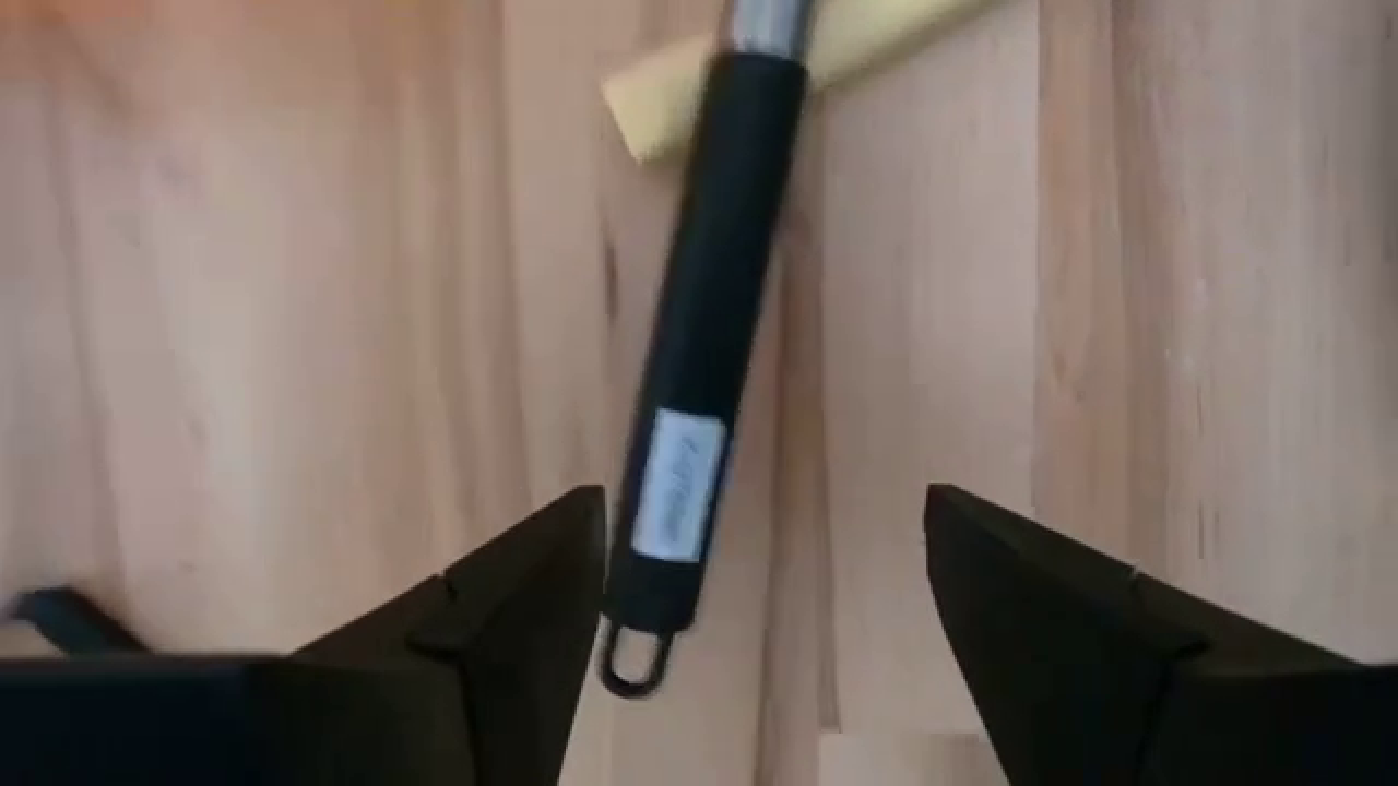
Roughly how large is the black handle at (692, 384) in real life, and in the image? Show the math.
Real span ≈ 12.9 cm
Edge pixels: (626, 697), (763, 54)
Span in the image = √((763 − 626)² + (697 − 54)²) = 657 px
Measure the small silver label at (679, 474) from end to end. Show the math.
Real span ≈ 2.8 cm
Edge pixels: (662, 560), (692, 416)
Span in the image = √((692 − 662)² + (560 − 416)²) = 147 px
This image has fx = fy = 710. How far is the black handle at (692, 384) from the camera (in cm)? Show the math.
Depth = focal length × real span ÷ span in the image = 710 × 12.9 ÷ 657 = 13.9 cm
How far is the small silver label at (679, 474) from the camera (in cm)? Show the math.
Depth = focal length × real span ÷ span in the image = 710 × 2.8 ÷ 147 = 13.5 cm
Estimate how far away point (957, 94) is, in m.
0.15
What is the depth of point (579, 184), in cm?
15.8
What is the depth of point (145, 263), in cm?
17.5
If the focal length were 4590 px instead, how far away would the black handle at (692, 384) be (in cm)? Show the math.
Depth = focal length × real span ÷ span in the image = 4590 × 12.9 ÷ 657 = 90.1 cm
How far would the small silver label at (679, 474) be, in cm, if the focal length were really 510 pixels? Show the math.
Depth = focal length × real span ÷ span in the image = 510 × 2.8 ÷ 147 = 9.7 cm
